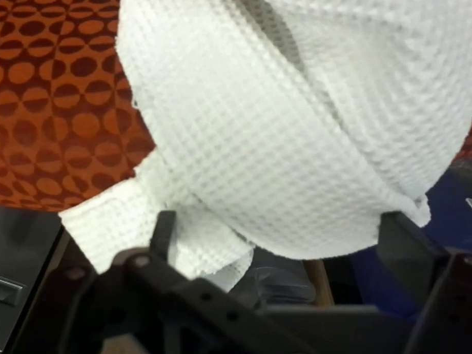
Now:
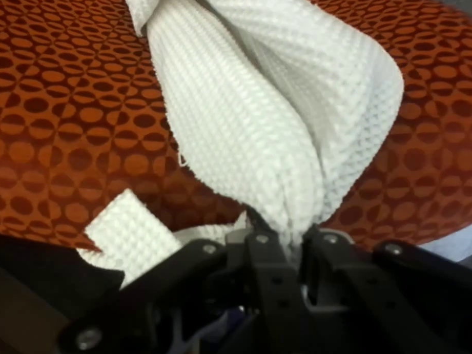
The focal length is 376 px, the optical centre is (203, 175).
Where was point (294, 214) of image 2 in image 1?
moved
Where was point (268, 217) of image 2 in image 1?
moved
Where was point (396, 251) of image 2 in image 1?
on the gripper
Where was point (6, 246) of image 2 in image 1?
hidden
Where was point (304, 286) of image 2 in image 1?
on the gripper
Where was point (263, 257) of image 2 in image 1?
on the gripper
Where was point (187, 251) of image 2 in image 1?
on the gripper
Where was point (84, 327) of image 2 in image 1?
on the gripper
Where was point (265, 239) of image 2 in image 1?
on the gripper
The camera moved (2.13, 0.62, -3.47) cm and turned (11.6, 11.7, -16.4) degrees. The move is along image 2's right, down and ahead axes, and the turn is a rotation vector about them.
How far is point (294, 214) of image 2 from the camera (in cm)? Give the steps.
Match in image 1: it moved, so can't triangulate
Depth by eye ≈ 14.1 cm
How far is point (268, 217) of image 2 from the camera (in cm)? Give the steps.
Match in image 1: it moved, so can't triangulate
Depth by eye ≈ 14.3 cm
